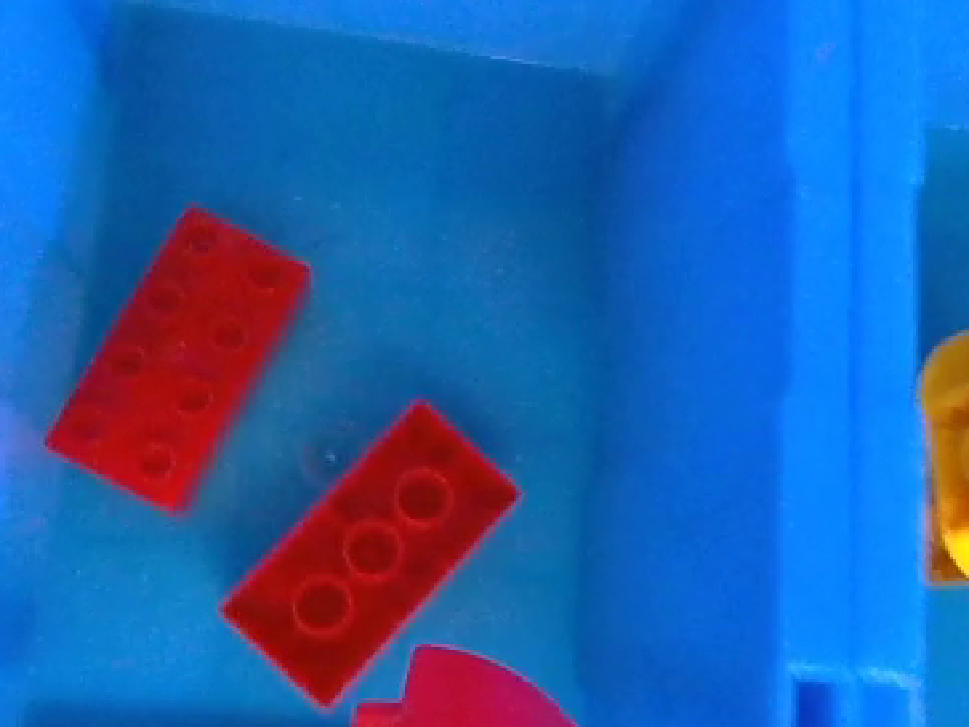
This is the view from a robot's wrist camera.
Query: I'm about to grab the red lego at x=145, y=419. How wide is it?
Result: About 3.1cm across.
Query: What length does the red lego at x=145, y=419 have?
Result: My estimate is 6.3cm.
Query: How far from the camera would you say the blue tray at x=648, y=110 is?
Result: The camera is 24.7cm from the blue tray at x=648, y=110.
